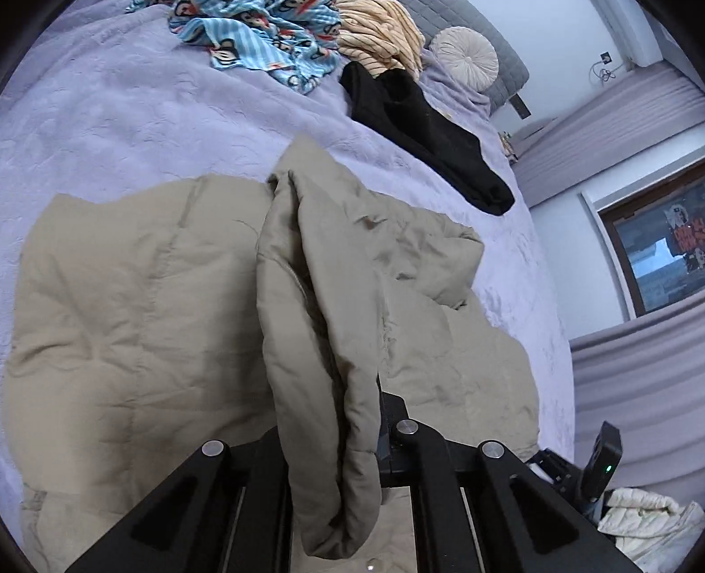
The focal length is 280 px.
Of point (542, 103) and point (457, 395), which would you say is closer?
point (457, 395)

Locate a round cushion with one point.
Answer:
[463,55]

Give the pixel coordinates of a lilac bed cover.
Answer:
(105, 130)

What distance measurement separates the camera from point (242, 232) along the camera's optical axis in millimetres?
169

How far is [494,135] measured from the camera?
95.2 cm

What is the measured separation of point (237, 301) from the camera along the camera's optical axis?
142 mm

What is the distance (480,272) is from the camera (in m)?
0.43

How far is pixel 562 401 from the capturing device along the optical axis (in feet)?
1.69

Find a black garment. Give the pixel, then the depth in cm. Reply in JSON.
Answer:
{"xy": [422, 126], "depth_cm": 41.8}

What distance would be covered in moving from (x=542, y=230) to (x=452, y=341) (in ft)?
4.87

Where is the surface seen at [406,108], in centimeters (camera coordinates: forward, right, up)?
(39.0, 9.2, 30.6)

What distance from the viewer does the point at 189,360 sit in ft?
0.40

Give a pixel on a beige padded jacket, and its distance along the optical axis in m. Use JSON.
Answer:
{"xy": [127, 309], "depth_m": 0.105}

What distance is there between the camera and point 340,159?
31.5 centimetres

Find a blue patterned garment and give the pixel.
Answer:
(261, 37)

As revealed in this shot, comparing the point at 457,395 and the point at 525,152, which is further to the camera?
the point at 525,152

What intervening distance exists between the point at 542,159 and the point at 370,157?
1575 mm

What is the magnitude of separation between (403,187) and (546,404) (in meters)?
0.54

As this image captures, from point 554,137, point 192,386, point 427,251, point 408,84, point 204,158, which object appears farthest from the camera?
point 554,137

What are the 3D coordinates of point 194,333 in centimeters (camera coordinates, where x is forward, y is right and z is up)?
(12.5, -8.3, -2.4)

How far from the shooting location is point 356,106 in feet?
1.17

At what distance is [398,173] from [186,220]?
1.027ft
